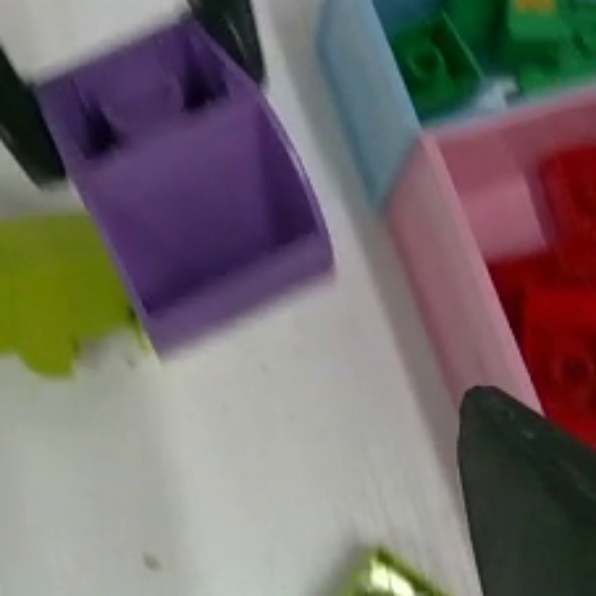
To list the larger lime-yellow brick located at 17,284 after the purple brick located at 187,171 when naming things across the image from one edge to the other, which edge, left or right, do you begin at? right
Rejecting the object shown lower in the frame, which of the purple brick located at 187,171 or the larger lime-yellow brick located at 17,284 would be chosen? the purple brick
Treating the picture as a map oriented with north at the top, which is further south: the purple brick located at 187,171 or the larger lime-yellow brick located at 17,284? the larger lime-yellow brick
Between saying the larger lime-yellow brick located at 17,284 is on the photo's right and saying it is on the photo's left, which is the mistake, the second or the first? the first
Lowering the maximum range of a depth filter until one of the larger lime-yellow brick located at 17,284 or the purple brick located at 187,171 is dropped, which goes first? the larger lime-yellow brick
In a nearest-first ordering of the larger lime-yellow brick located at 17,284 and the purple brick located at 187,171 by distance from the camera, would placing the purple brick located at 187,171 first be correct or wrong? correct
